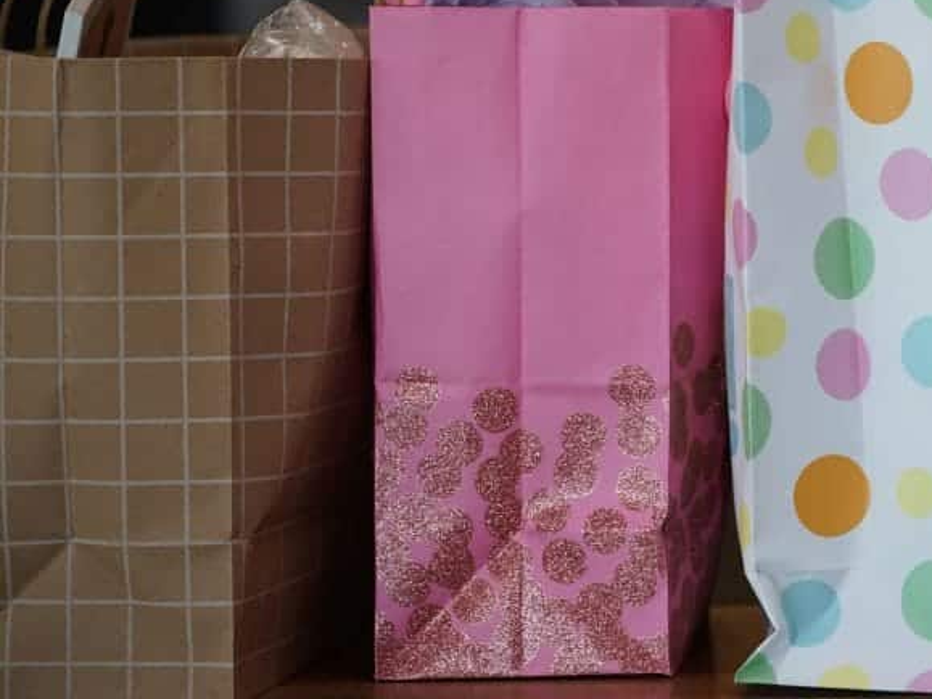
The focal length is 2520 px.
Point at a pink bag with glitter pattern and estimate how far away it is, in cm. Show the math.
Pixel: (546, 335)
Edges: (536, 674), (556, 12)
Size in pixels = √((556 − 536)² + (674 − 12)²) = 662 px
True size ≈ 25.4 cm
Distance = focal length × true size / size in pixels = 2520 × 25.4 / 662 = 96.7 cm
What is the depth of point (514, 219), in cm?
96.3
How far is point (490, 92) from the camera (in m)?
0.962
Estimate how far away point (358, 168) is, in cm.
97.4
